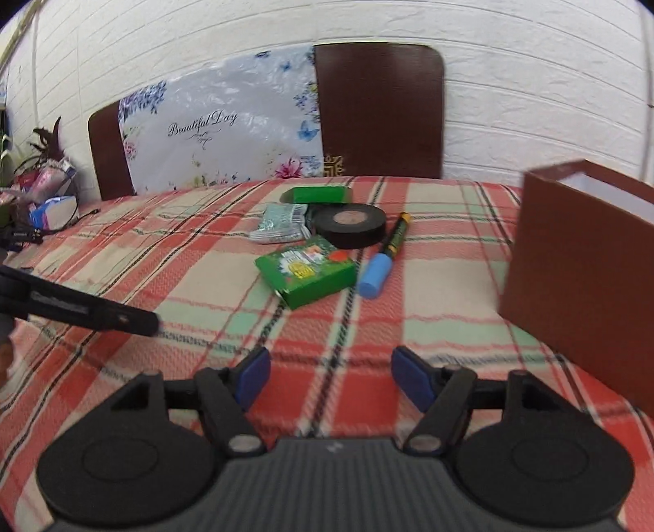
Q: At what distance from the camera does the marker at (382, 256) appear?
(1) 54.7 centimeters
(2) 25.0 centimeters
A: (2)
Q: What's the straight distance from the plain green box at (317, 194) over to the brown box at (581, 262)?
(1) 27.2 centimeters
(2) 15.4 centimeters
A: (1)
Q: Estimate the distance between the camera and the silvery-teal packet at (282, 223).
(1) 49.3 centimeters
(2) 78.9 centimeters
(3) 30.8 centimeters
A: (3)
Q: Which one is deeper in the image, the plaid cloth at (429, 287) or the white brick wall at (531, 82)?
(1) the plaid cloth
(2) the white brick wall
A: (2)
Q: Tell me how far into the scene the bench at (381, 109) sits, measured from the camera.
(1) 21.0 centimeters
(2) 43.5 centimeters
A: (2)
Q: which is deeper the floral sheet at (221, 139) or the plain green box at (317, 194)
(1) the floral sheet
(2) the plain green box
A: (1)
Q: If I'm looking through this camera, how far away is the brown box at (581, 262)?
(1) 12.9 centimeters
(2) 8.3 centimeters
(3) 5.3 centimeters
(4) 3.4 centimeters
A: (1)
